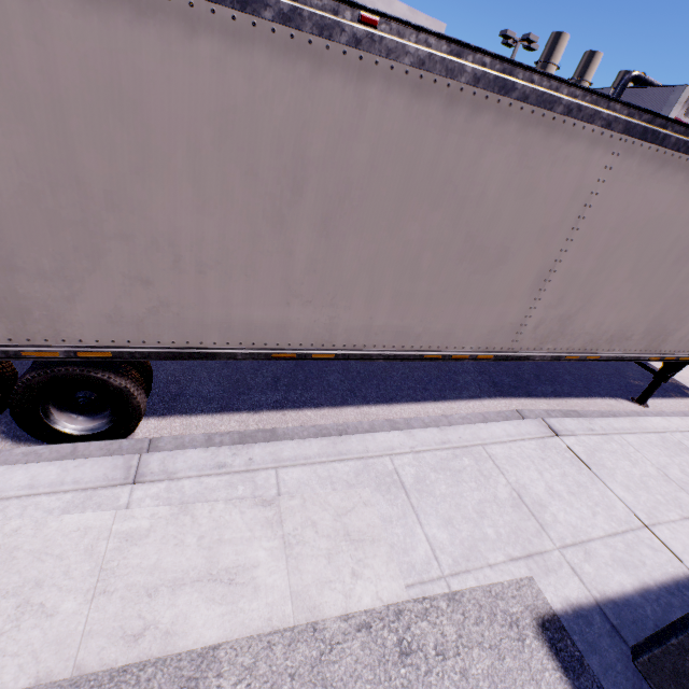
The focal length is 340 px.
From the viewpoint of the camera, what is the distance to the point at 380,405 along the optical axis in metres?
4.95

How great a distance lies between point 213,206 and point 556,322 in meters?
4.25

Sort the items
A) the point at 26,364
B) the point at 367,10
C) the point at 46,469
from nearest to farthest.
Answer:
the point at 367,10, the point at 46,469, the point at 26,364

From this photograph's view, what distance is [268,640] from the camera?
7.13 feet

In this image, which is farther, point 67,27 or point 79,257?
point 79,257

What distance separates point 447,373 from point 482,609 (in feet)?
12.2

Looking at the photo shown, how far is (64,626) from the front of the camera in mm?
2059

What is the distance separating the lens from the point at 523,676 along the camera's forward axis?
2.36 meters

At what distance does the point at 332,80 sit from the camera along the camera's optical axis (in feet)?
7.95

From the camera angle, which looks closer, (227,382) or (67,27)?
(67,27)

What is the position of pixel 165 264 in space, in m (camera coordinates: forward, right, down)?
(2.81, -1.46, -0.65)

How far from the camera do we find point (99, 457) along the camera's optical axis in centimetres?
321

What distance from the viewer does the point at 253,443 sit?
12.8 feet

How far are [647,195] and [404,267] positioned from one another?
9.29ft

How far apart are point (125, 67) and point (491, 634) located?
4.55m

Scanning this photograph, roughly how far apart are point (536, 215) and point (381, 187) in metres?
1.73

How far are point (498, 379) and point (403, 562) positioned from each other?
414 cm

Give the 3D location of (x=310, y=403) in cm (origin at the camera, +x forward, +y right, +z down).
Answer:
(473, -47, 80)

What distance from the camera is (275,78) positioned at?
7.66ft

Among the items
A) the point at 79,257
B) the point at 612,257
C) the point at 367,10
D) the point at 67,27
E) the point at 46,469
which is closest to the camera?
the point at 67,27

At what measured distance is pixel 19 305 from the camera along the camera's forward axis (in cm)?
269

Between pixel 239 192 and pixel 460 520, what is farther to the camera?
pixel 460 520

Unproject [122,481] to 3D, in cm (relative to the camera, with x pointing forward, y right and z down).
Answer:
(304, -196, 121)
